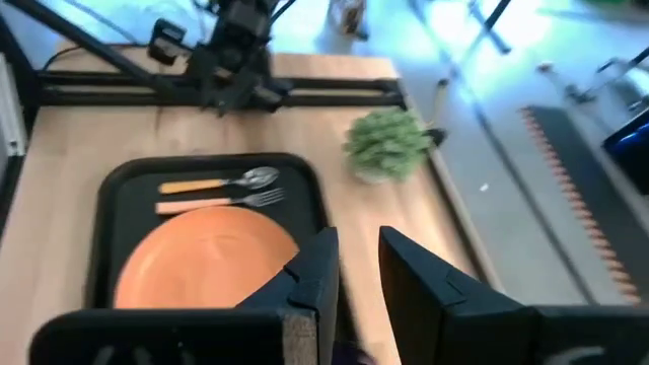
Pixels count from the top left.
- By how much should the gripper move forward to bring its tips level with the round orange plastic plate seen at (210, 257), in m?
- Close to 0.335 m.
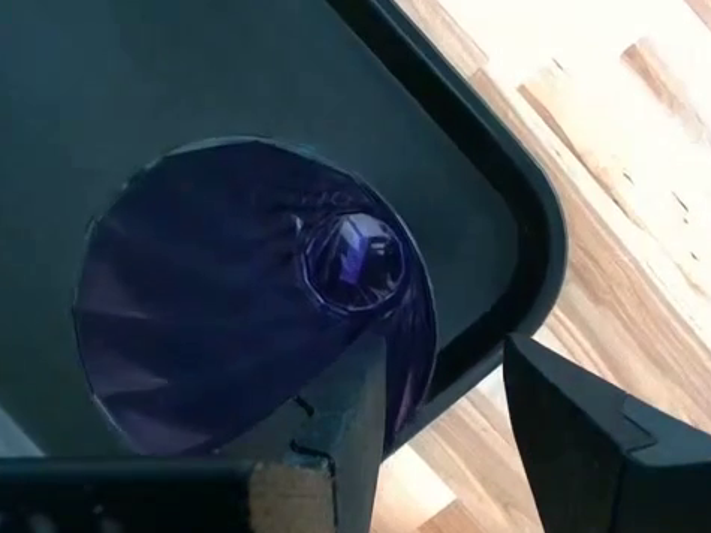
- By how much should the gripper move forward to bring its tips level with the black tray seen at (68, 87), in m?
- Close to 0.197 m.
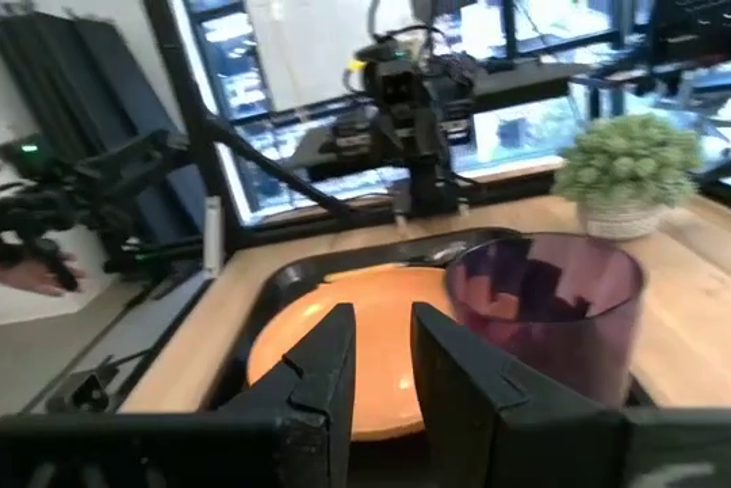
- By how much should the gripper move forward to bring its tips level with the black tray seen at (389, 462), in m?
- Close to 0.150 m.
